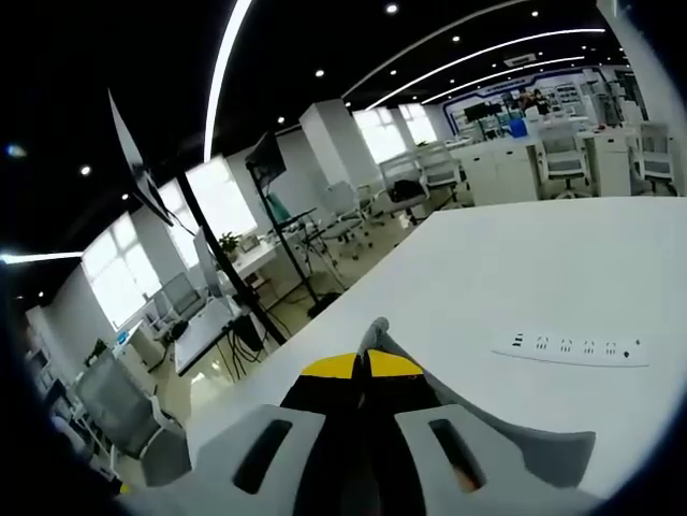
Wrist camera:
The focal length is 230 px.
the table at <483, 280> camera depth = 0.4 m
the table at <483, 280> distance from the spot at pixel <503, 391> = 0.3 m
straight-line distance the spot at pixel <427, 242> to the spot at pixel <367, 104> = 5.7 m
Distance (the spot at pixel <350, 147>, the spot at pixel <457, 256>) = 4.2 m
